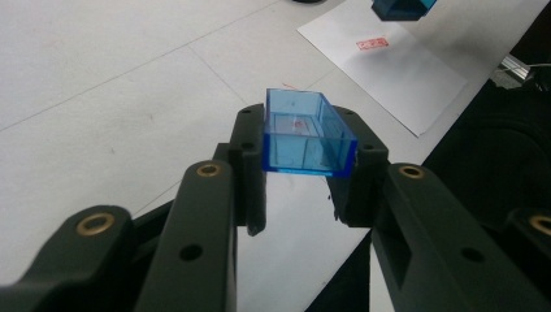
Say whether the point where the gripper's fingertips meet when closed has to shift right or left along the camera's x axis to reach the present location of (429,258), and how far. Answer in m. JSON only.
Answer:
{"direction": "right", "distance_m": 0.025}

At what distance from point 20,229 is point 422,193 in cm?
19.2

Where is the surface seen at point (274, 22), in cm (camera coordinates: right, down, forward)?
(-0.1, -12.5, 26.3)

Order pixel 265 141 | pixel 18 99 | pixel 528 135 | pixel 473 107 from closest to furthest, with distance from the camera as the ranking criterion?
1. pixel 265 141
2. pixel 18 99
3. pixel 528 135
4. pixel 473 107

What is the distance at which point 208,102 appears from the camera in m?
0.209

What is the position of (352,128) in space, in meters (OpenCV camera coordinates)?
(0.028, -0.010, 0.102)

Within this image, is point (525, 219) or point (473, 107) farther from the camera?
point (473, 107)

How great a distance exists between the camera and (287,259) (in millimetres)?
171

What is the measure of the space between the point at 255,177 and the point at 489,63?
13.52 inches

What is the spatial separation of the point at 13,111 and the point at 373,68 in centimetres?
27.6

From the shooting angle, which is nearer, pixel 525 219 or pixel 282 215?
pixel 525 219

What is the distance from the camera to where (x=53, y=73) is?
0.632 feet

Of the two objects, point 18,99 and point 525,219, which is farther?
point 18,99

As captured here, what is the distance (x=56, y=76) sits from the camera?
0.192 metres

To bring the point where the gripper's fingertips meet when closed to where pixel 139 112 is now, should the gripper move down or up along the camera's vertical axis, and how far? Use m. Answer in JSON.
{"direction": "up", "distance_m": 0.025}

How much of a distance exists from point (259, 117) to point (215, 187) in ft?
0.138

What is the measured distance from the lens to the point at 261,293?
160 millimetres

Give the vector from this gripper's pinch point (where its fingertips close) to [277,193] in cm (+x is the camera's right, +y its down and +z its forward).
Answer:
(-0.4, 2.9, 8.1)

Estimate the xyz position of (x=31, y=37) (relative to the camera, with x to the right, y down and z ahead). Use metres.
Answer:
(-0.175, -0.086, 0.201)

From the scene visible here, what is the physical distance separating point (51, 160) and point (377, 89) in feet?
0.816

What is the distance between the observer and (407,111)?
247mm

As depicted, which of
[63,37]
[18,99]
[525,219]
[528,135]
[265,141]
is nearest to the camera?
[525,219]

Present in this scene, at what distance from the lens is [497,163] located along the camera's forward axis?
24.3 centimetres

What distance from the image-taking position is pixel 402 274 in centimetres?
7.1

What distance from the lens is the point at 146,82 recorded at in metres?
0.205

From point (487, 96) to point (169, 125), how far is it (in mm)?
317

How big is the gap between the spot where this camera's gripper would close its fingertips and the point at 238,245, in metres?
0.088
